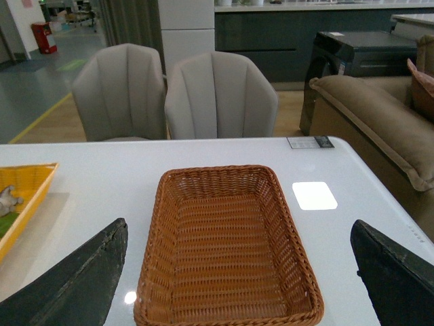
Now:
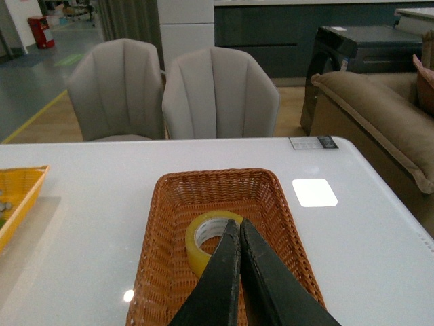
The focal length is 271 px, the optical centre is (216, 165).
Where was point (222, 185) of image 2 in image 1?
[222, 180]
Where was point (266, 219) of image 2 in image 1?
[264, 212]
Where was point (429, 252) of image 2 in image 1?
[421, 245]
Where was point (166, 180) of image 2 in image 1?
[170, 176]
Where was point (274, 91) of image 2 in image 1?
[273, 94]
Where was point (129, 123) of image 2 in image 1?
[131, 126]
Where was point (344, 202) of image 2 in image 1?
[339, 197]
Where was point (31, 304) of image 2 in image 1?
hidden
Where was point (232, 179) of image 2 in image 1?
[232, 175]
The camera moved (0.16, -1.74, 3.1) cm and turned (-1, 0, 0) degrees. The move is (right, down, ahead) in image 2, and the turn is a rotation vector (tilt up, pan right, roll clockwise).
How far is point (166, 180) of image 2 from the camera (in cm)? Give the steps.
Match in image 1: (170, 176)
Lens distortion: small
With the camera's turn undone = (170, 176) rotated by (1, 0, 0) degrees = (170, 171)
Disparity in y = 171 - 180 = -9 px, too small to triangulate
Depth: about 54.5 cm
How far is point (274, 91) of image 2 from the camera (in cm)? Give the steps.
Match in image 1: (273, 94)
Lens distortion: small
With the camera's turn undone = (273, 94) rotated by (1, 0, 0) degrees = (273, 89)
Disparity in y = 89 - 91 = -2 px, too small to triangulate
Depth: about 100.8 cm
